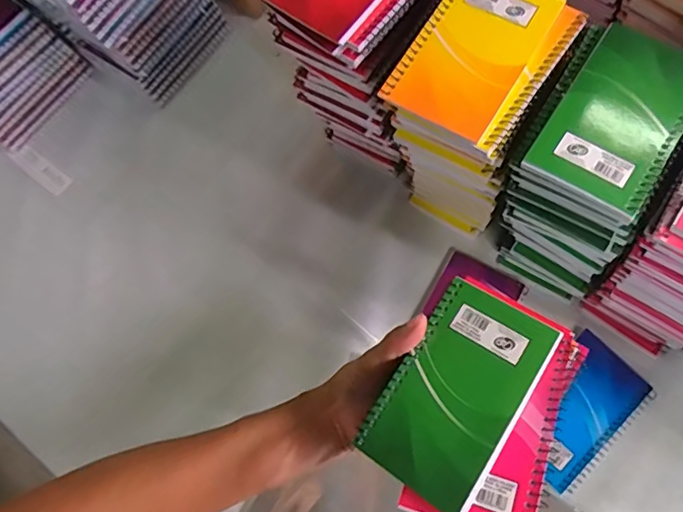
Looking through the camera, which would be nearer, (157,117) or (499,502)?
(499,502)

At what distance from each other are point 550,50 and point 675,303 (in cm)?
21.5

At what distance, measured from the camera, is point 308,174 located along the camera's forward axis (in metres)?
0.598

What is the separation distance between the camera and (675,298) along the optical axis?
37.5 cm

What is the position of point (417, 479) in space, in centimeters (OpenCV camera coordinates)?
(4.7, 13.5, 32.2)

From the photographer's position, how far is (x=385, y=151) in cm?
53.8

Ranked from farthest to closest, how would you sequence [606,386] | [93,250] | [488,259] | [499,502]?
1. [93,250]
2. [488,259]
3. [606,386]
4. [499,502]

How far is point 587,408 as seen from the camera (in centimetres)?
46.9

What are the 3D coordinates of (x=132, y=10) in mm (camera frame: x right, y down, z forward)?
(-202, -243, 560)

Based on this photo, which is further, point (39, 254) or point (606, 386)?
point (39, 254)

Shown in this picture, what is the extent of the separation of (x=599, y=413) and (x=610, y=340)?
0.228 feet

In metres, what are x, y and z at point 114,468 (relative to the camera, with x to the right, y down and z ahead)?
(-0.144, 0.138, 0.371)

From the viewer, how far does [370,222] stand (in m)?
0.574

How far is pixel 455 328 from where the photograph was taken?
35.0 cm

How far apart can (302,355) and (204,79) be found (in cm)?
35.9

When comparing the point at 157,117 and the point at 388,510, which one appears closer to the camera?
the point at 388,510

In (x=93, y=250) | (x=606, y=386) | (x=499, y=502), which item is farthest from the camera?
(x=93, y=250)

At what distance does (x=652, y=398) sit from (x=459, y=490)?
0.265 metres

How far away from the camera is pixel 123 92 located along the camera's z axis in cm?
69.2

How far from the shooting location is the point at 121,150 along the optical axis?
2.137 ft

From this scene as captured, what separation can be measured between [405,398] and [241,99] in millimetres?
461

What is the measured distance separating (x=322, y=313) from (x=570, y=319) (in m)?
0.249

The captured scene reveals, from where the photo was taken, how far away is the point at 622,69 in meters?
0.350
